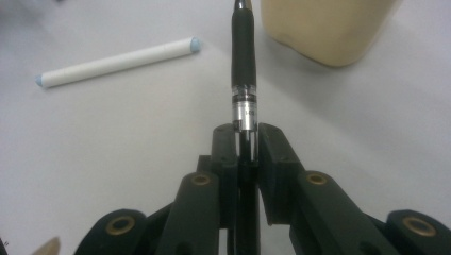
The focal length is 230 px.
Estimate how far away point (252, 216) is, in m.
0.087
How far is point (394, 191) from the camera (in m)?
0.136
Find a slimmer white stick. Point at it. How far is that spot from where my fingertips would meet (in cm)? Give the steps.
Where the fingertips would meet: pixel (243, 140), depth ≈ 11.2 cm
Slimmer white stick: pixel (80, 71), depth ≈ 20.2 cm
Ahead = object depth - fingertip depth = 20.2 - 11.2 = 9.0 cm
Right of the fingertips ≈ -13.6 cm
Down from the fingertips ≈ -5.6 cm
Distance = √(ahead² + right² + down²) = √(9.0² + (-13.6)² + (-5.6)²) = 17.2 cm
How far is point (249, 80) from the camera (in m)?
0.090
